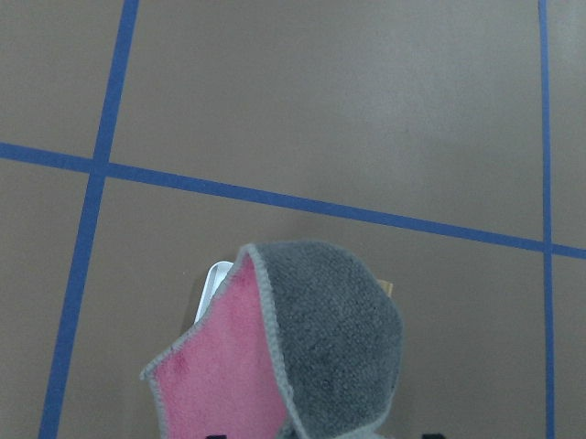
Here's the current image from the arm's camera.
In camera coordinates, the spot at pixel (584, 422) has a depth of 0.392 m.
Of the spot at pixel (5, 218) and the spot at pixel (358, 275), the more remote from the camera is the spot at pixel (5, 218).
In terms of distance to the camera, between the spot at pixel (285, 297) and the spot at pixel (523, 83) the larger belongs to the spot at pixel (523, 83).
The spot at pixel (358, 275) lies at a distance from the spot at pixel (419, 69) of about 0.278 m.
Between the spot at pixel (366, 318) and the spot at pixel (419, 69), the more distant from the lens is the spot at pixel (419, 69).
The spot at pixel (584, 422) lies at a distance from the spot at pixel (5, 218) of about 0.503 m.
